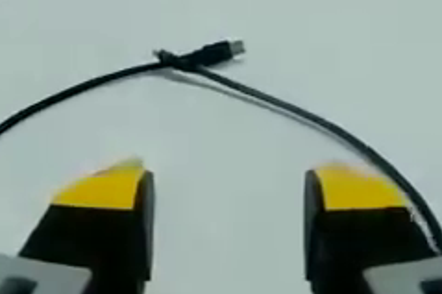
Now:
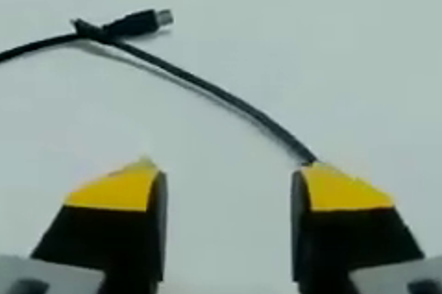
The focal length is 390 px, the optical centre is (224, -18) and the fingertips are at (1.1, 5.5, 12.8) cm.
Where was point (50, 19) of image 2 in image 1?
[121, 51]
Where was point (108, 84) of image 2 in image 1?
[196, 107]
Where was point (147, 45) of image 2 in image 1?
[226, 72]
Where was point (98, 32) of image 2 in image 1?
[180, 61]
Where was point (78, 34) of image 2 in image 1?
[161, 63]
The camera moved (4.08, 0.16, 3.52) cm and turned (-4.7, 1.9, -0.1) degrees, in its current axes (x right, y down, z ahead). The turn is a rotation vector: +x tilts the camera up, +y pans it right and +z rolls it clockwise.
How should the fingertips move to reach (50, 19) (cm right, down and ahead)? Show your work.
In image 1: (121, 51)
Lens distortion: too large to triangulate
Estimated depth ≈ 29.7 cm
Right of the camera ≈ -14.3 cm
Down from the camera ≈ 3.0 cm
Offset = (right, down, depth) − fingertips = (-14.3, 3.0, 29.7) − (1.1, 5.5, 12.8) = (-15.4, -2.5, 16.9) cm
Between the fingers? no
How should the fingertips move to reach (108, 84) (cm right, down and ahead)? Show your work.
In image 1: (196, 107)
Lens distortion: small
Corrected for the turn = (196, 107) rotated by (4.7, -1.9, 0.1) degrees = (184, 73)
Parallax in x = 184 − 108 = 76 px
Pixels from centre = 184 − 224 = -40 px
Depth = (focal length × move right − pixels from centre × move ahead) ÷ parallax = (390 × 4.08 − (-40) × 3.52) ÷ 76 = (1591.2 − (-140.8)) ÷ 76 = 1732 ÷ 76 = 22.8 cm
Right of the camera ≈ -7.2 cm
Down from the camera ≈ 6.3 cm
Offset = (right, down, depth) − fingertips = (-7.2, 6.3, 22.8) − (1.1, 5.5, 12.8) = (-8.3, 0.8, 10.0) cm
Between the fingers? no
